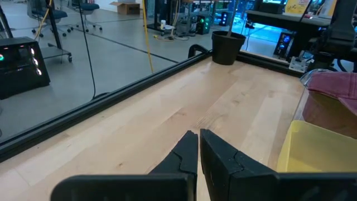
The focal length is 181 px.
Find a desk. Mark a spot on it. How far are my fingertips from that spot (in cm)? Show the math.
Where the fingertips would meet: pixel (196, 134), depth ≈ 11.0 cm
Desk: pixel (184, 106), depth ≈ 41.1 cm
Ahead = object depth - fingertip depth = 41.1 - 11.0 = 30.1 cm
Right of the fingertips ≈ 0.0 cm
Down from the fingertips ≈ -1.0 cm
Distance = sqrt(ahead^2 + right^2 + down^2) = sqrt(30.1^2 + 0.0^2 + (-1.0)^2) = 30.1 cm
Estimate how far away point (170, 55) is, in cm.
345.1
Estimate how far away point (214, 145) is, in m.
0.081
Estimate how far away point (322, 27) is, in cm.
88.1
